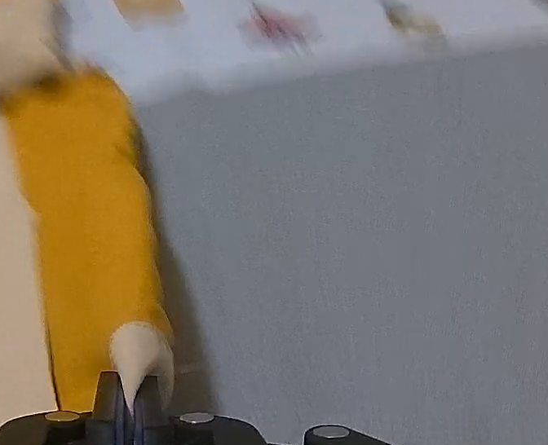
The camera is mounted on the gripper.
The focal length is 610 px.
Q1. Tell me how far it is between the spot at pixel (209, 229) and the spot at pixel (223, 407). I need it in millimetres. Digits only.
A1. 117

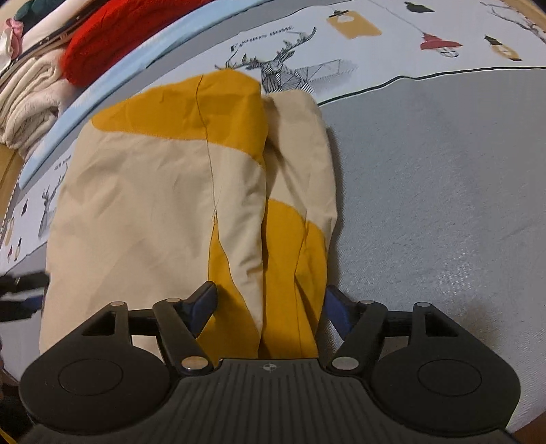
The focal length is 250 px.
Q2. Tell me how far it is between the spot at pixel (400, 118) and the spot at pixel (463, 292). I need it in millimetres. Digits only.
A2. 169

